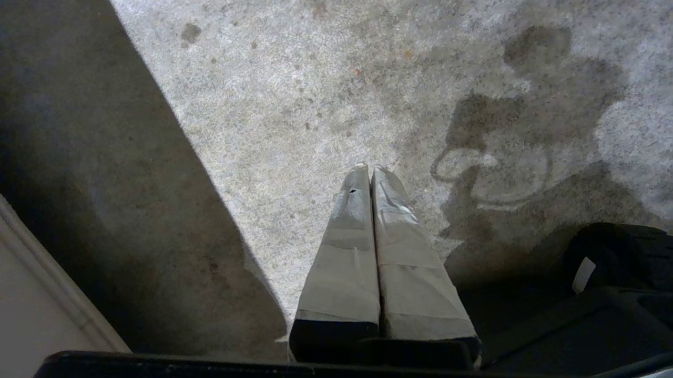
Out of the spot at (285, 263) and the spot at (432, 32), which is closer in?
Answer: The spot at (432, 32)
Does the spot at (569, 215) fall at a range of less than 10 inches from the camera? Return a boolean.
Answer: False
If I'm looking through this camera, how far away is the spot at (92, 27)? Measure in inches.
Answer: 16.0 inches
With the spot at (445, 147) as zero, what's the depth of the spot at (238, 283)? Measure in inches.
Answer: 4.2 inches
